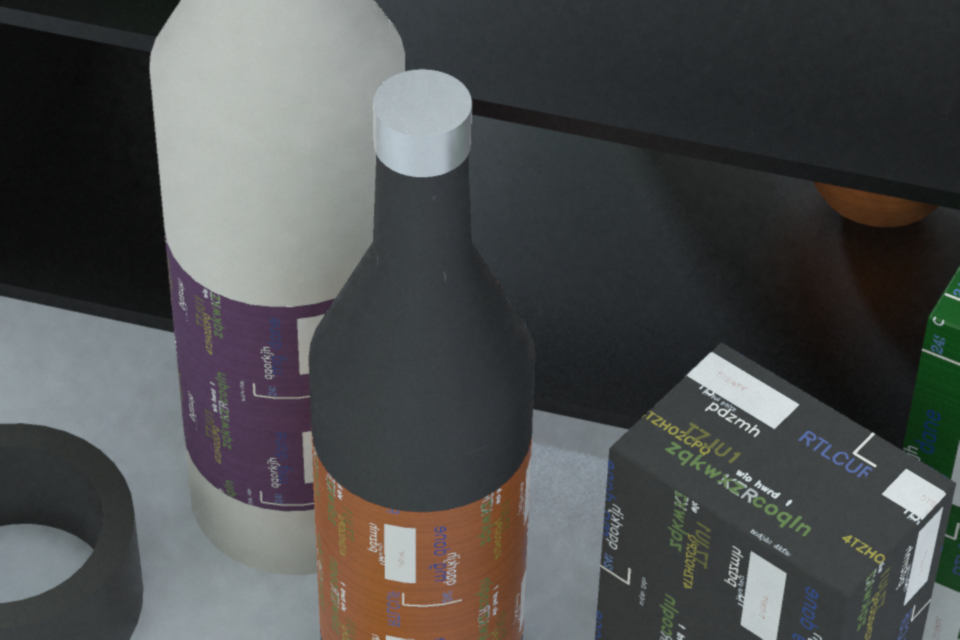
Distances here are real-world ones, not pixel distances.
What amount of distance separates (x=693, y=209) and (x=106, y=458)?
11.89 inches

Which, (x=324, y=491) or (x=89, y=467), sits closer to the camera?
(x=324, y=491)

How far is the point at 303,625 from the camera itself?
1.095 metres

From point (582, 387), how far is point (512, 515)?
0.207 metres

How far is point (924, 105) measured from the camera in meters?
1.055

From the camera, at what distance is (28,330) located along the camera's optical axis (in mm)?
1198

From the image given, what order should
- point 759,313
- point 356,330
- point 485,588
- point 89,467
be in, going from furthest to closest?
point 759,313 → point 89,467 → point 485,588 → point 356,330

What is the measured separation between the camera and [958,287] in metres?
0.963

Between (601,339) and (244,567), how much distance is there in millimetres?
186

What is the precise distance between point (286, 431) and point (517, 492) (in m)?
0.120

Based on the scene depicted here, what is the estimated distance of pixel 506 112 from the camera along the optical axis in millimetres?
1054

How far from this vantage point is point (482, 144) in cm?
126.9

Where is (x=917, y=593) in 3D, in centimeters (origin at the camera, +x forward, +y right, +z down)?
(96.6, 15.0, 9.4)

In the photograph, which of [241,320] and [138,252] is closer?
[241,320]

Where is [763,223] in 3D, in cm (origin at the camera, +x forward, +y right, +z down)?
(123.7, 12.5, -4.2)

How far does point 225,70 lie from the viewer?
3.069ft

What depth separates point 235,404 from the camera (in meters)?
1.042

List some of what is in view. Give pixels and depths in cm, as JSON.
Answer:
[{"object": "bottle", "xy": [421, 401], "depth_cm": 90.9}]
